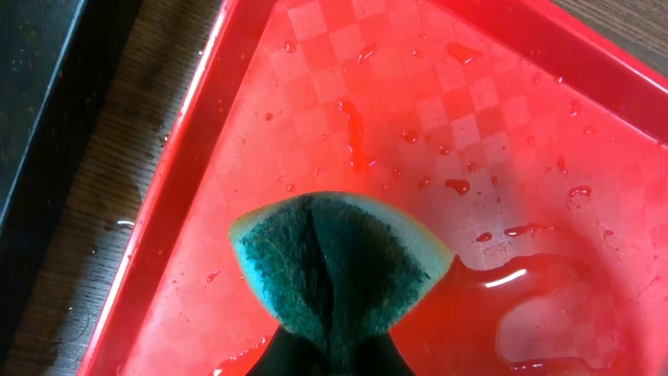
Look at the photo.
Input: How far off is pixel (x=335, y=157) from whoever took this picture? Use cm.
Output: Looks like 14.1 cm.
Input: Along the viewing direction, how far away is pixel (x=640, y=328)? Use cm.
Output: About 18.1 cm from the camera.
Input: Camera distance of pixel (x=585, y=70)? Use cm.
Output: It's roughly 14.0 cm from the lens.
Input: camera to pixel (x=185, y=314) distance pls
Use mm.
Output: Maybe 148 mm.
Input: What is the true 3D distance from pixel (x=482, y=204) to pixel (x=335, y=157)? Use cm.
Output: They're about 7.1 cm apart.
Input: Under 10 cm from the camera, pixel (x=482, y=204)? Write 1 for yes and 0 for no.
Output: 0
